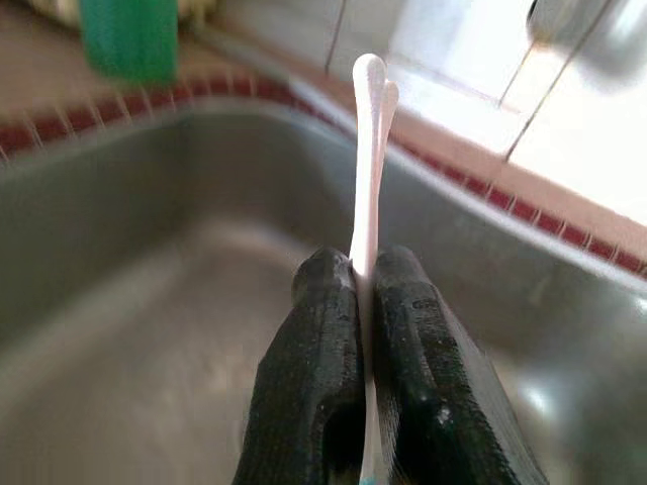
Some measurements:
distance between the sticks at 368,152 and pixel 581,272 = 25.9 centimetres
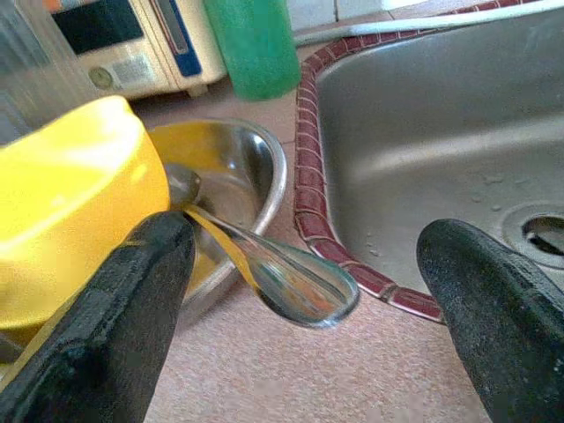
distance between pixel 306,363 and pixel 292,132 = 16.4 centimetres
